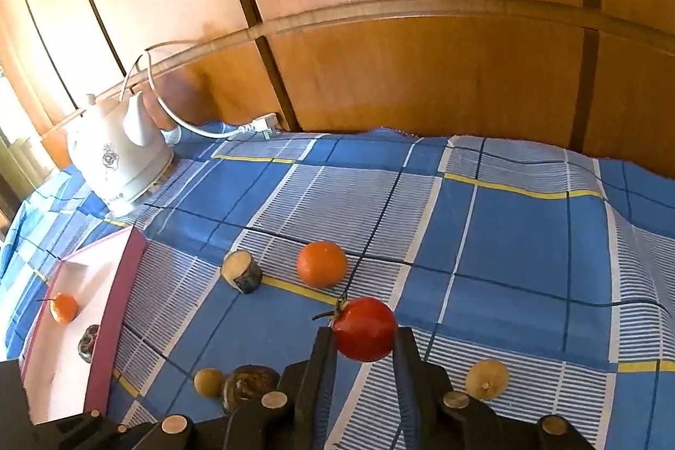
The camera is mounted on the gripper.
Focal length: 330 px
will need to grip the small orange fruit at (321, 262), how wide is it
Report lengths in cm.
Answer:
I'd put it at 3.8 centimeters.
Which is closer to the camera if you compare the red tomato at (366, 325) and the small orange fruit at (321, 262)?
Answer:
The red tomato is closer to the camera.
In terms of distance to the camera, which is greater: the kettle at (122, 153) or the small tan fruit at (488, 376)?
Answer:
That would be the kettle.
